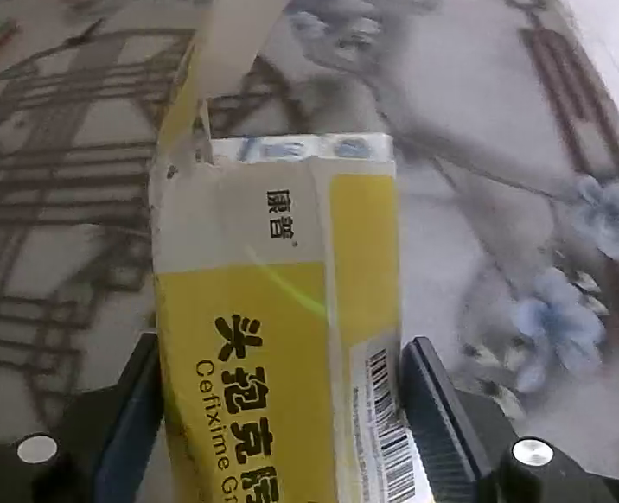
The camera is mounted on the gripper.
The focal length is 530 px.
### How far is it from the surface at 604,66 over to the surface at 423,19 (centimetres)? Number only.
149.6

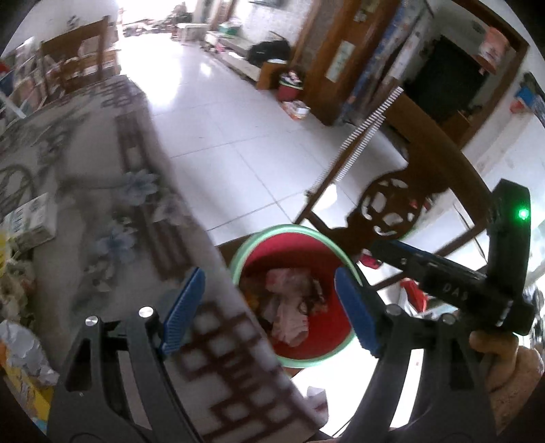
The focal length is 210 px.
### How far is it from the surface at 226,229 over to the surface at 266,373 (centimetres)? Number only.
95.8

